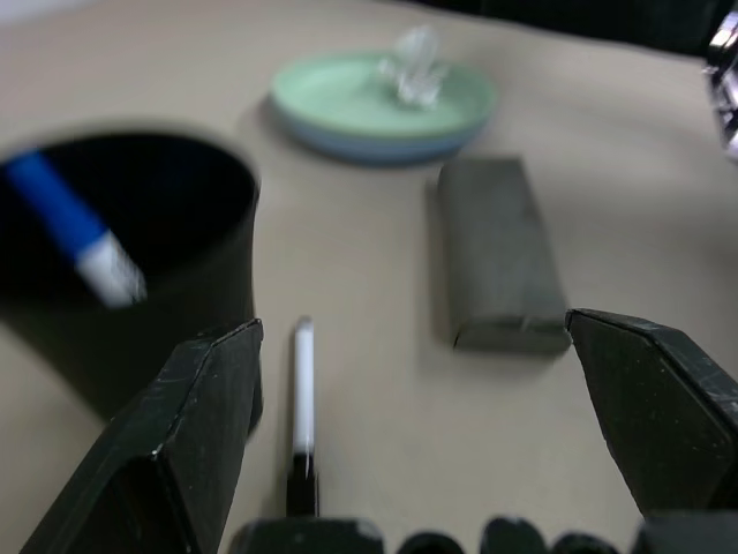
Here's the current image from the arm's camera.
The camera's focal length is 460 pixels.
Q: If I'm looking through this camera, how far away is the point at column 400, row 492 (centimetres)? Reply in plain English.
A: From where the picture was taken, the point at column 400, row 492 is about 18.4 centimetres away.
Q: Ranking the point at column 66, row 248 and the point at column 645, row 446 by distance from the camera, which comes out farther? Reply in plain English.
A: From the camera's viewpoint, the farther of the point at column 66, row 248 and the point at column 645, row 446 is the point at column 66, row 248.
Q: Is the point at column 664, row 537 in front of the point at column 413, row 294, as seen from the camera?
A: Yes
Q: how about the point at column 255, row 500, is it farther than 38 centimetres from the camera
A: No
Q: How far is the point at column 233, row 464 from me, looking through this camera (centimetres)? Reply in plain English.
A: The distance from the camera to the point at column 233, row 464 is 8.2 centimetres.
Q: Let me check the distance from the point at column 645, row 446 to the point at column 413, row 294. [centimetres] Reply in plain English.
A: Taking depth into account, the point at column 645, row 446 and the point at column 413, row 294 are 18.2 centimetres apart.
